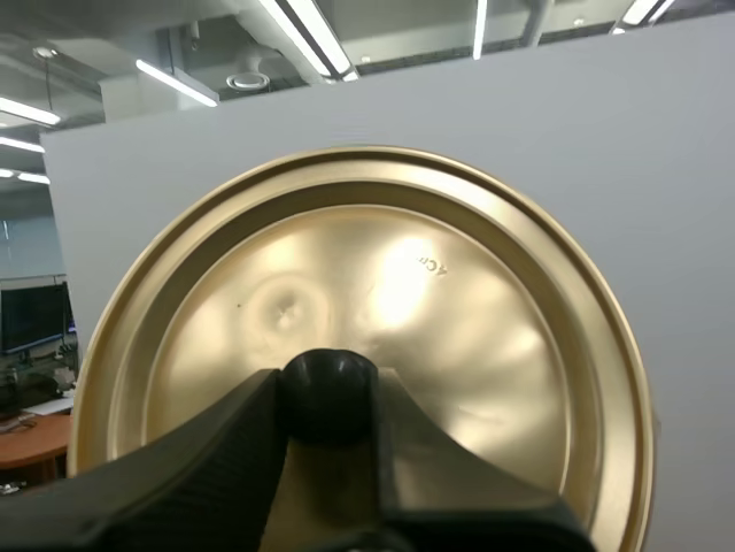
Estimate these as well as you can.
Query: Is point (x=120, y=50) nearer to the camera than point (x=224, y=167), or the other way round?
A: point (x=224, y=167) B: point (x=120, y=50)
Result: A
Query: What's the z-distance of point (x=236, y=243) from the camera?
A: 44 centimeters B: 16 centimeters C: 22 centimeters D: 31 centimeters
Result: B
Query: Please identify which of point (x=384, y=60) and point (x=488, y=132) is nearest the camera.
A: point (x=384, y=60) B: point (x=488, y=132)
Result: B
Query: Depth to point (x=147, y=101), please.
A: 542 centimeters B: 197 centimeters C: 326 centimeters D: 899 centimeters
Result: C
